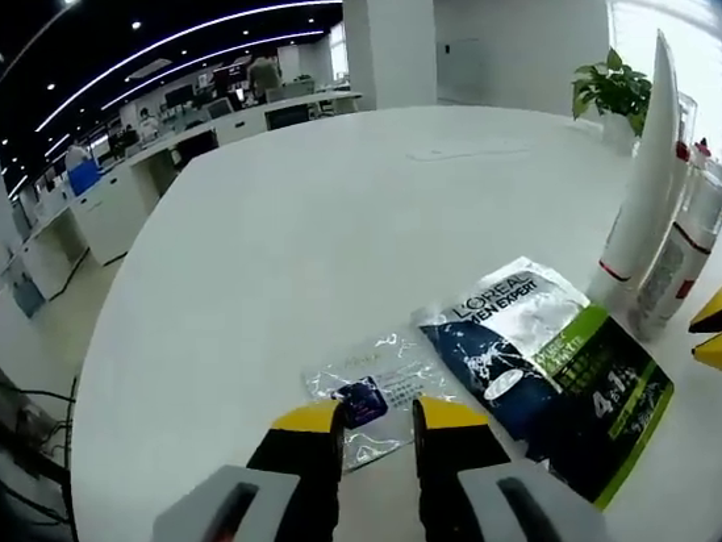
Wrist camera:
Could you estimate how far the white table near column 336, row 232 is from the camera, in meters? 0.242m
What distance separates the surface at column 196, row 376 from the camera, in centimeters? 14.0cm
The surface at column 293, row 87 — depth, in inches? 100.8in
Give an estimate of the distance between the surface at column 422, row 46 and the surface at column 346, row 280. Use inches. 106.1in
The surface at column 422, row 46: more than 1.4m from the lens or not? Yes
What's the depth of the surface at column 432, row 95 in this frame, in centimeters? 219.7cm
